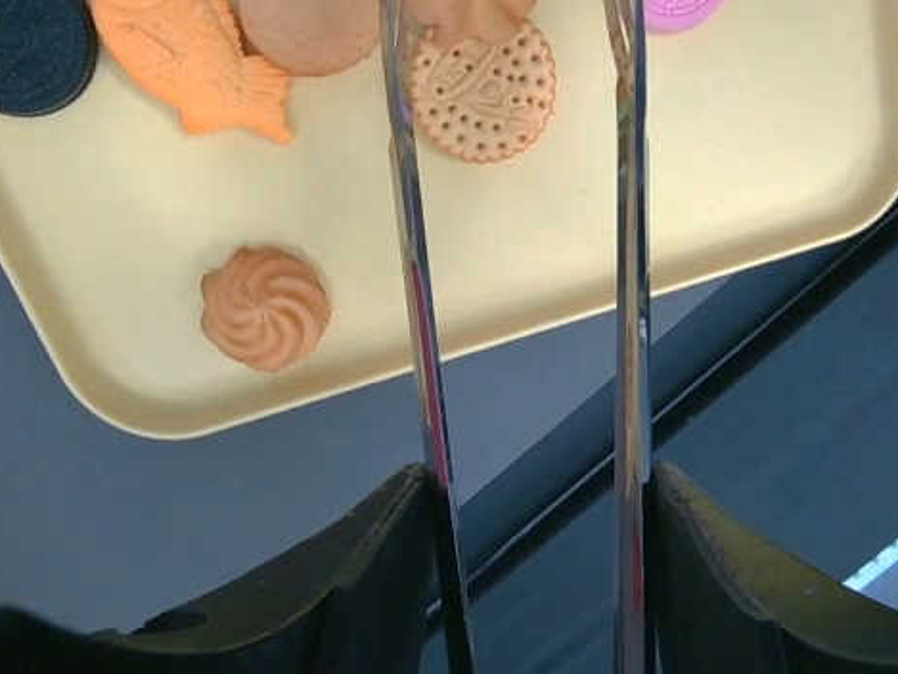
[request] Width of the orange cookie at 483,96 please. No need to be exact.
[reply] 46mm
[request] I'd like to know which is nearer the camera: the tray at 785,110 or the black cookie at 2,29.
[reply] the black cookie
